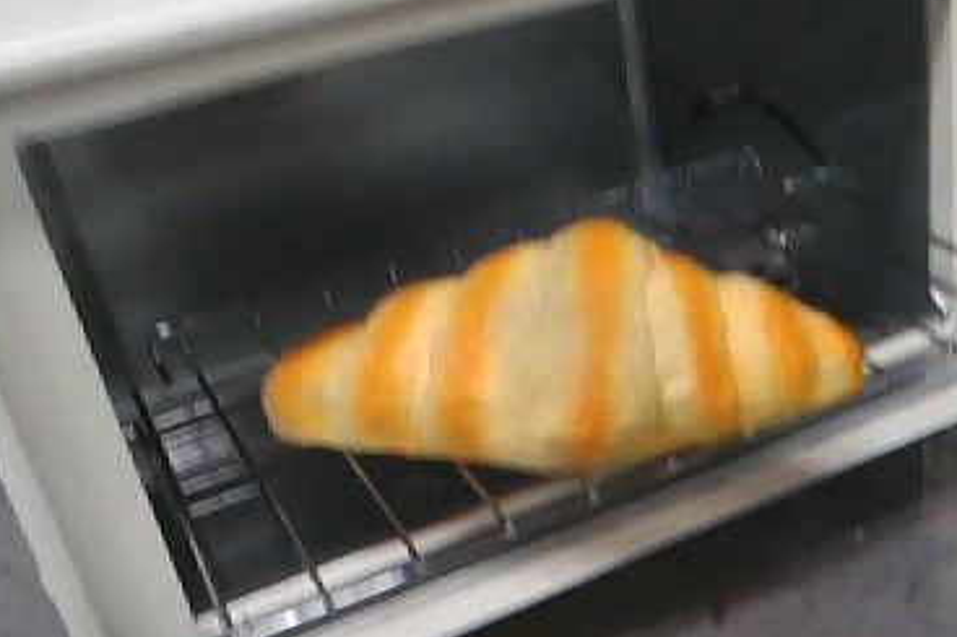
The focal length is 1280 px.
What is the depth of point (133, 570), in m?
0.32
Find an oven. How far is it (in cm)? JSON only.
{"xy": [833, 53], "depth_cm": 42.7}
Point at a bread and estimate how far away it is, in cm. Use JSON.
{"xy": [586, 347], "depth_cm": 31.2}
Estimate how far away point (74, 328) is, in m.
0.29
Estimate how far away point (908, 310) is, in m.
0.43
